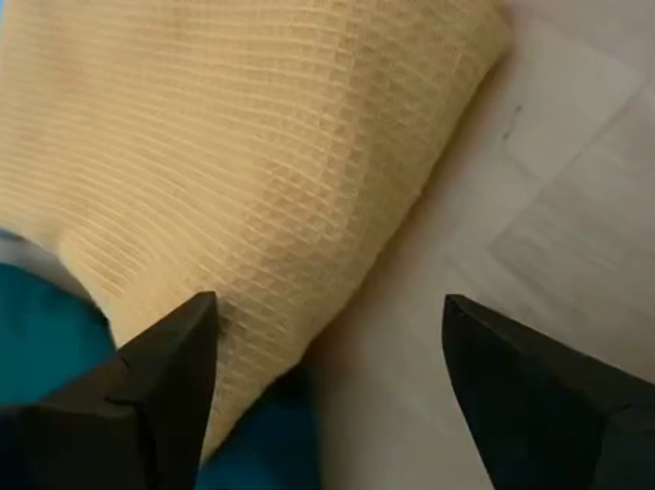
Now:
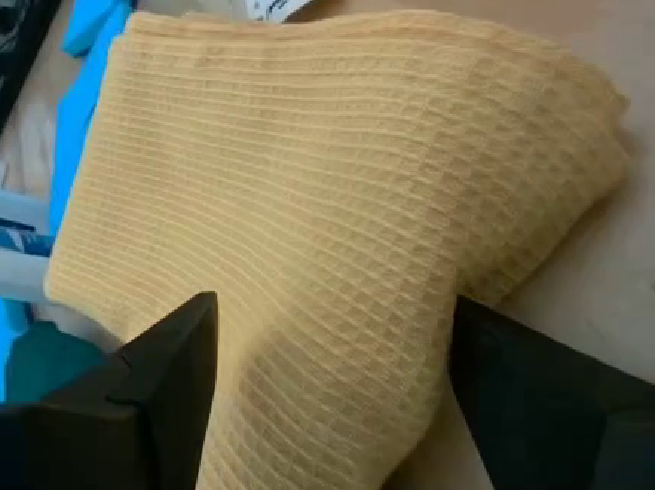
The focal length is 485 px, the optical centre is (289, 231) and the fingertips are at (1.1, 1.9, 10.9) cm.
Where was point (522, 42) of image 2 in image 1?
out of view
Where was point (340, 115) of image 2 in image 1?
[255, 8]
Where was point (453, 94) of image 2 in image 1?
out of view
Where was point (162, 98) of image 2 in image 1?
out of view
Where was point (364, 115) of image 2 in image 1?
[278, 7]
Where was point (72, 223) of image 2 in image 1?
out of view
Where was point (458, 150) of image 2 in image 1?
[366, 38]
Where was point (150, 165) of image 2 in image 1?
[64, 72]
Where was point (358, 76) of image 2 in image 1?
out of view
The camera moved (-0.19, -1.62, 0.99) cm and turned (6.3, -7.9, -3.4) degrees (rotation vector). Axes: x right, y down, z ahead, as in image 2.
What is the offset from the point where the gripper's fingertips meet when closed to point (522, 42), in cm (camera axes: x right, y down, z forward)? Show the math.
Match in image 1: out of view, so can't triangulate
Estimated depth ≈ 9.0 cm
Right of the camera = (x - centre x) * depth / focal length = (522 - 289) * 9.0 / 485 = 4.3 cm
Down from the camera = (y - centre y) * depth / focal length = (42 - 231) * 9.0 / 485 = -3.5 cm
Offset = (right, down, depth) - fingertips = (4.3, -3.5, 9.0) - (1.1, 1.9, 10.9) = (3.2, -5.4, -1.9) cm
If I closed now, would that point be between the fingertips? no
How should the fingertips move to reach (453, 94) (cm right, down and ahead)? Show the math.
Match in image 1: out of view, so can't triangulate
Estimated depth ≈ 9.4 cm
Right of the camera = (x - centre x) * depth / focal length = (453 - 289) * 9.4 / 485 = 3.2 cm
Down from the camera = (y - centre y) * depth / focal length = (94 - 231) * 9.4 / 485 = -2.7 cm
Offset = (right, down, depth) - fingertips = (3.2, -2.7, 9.4) - (1.1, 1.9, 10.9) = (2.1, -4.6, -1.5) cm
If I closed now, would that point be between the fingertips? no
